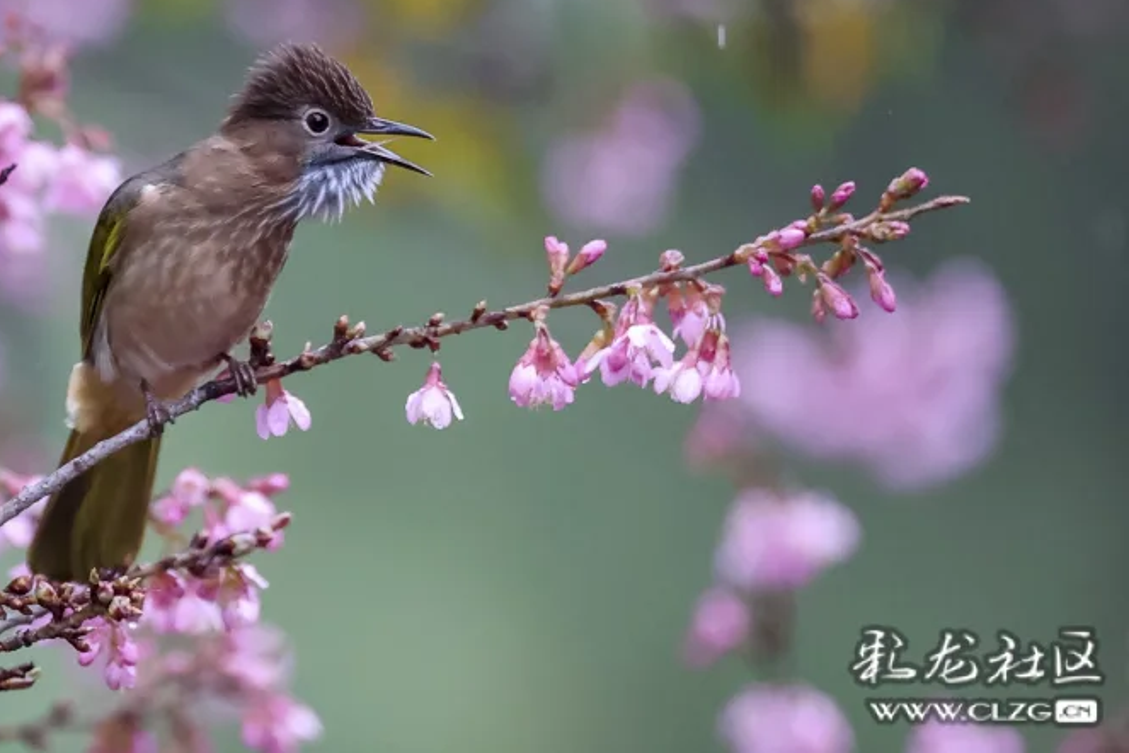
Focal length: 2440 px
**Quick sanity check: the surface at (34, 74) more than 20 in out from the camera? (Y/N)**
Y

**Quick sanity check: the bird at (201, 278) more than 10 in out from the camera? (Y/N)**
Y

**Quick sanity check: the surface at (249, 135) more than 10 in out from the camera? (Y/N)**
Y

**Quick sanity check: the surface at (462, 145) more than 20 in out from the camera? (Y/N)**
Y

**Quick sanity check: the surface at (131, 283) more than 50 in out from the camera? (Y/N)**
N

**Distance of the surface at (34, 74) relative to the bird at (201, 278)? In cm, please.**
Looks like 8.2 cm.

